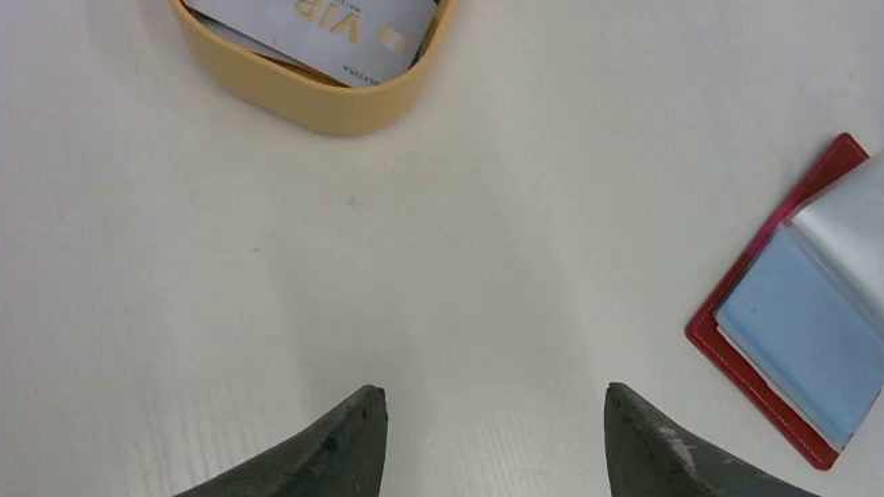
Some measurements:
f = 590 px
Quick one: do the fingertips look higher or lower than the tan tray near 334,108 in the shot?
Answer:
lower
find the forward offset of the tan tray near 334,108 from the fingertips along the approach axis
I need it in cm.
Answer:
12.4cm
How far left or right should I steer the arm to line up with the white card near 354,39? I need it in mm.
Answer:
left 57mm
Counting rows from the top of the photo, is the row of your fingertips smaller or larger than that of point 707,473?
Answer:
smaller
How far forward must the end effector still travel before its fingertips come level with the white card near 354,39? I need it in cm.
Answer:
16.0cm
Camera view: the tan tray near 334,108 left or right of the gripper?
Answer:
left
